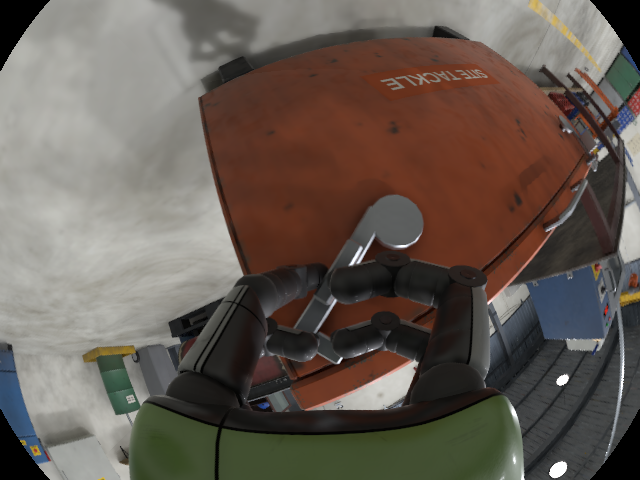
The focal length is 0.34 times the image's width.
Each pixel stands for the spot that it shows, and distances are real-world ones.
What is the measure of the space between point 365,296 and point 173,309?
186.4cm

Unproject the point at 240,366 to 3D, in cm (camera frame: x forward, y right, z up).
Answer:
(4.6, -2.0, -3.2)

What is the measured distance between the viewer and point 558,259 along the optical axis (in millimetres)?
531

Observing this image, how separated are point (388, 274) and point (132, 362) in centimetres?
394.6

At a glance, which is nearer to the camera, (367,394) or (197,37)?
(197,37)

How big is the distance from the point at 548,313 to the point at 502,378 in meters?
9.654

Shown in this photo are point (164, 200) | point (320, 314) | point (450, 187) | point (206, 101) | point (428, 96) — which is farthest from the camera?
point (164, 200)

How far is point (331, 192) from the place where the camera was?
0.627ft

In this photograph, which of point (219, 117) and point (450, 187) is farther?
point (219, 117)

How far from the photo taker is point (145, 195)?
0.482 meters

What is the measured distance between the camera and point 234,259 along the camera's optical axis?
3.855 feet

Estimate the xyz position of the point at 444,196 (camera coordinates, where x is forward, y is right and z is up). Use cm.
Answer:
(18.1, 11.8, 4.1)

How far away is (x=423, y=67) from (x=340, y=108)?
197 millimetres

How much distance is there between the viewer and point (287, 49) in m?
0.339

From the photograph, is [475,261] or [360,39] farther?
[360,39]

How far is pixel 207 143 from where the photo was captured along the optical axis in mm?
229

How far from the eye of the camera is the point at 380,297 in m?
0.161

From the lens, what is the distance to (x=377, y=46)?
28.1cm

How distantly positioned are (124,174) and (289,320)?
575mm

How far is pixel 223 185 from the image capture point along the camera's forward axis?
0.675 feet

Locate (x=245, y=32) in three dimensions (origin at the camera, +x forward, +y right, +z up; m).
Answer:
(0.265, -0.143, 0.399)

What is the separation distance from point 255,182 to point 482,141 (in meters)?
0.273

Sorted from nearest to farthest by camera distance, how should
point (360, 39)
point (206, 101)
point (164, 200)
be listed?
point (206, 101) → point (360, 39) → point (164, 200)
